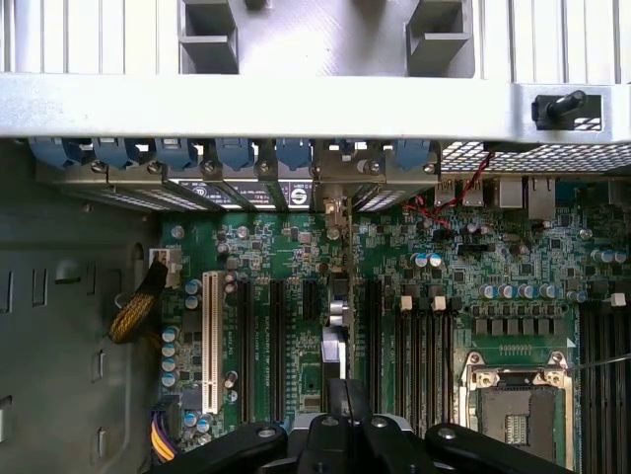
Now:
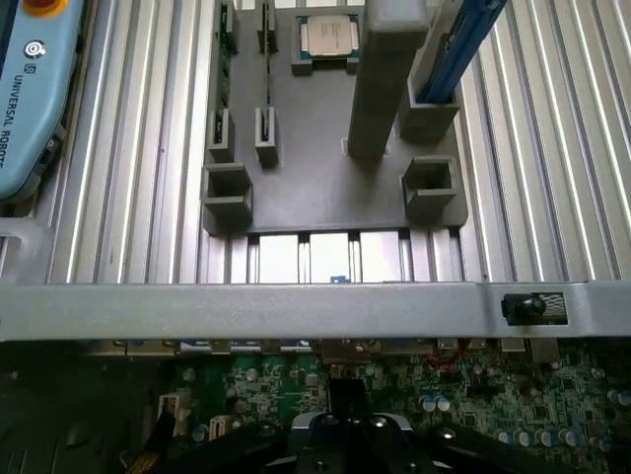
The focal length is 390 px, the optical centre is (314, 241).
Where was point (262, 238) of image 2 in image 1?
hidden
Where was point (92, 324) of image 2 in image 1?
[61, 119]
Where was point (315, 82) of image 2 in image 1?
out of view
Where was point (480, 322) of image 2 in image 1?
[508, 125]
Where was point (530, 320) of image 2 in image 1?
[561, 125]
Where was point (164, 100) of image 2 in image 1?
out of view
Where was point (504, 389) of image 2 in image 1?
[494, 248]
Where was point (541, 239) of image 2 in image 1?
hidden
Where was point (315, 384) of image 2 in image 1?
[307, 241]
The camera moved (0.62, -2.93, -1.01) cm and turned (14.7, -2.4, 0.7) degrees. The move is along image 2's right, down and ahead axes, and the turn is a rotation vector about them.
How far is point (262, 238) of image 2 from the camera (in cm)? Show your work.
Same point in image 1: hidden, so can't triangulate
Depth by eye: about 30.4 cm
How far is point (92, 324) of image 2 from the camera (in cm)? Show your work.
Same point in image 1: (61, 119)
Lens distortion: small
Corrected for the turn = (61, 119) rotated by (-14.7, 2.4, -0.7) degrees = (93, 227)
Shift in y = 227 - 324 = -97 px
Pixels from centre = 227 - 241 = -14 px
Depth = (focal length * move down - pixels from centre * move ahead) / shift = (390 * (-2.93) - (-14) * (-1.01)) / (-97) = (-1142.7 - 14.14) / (-97) = -1156.84 / (-97) = 11.9 cm
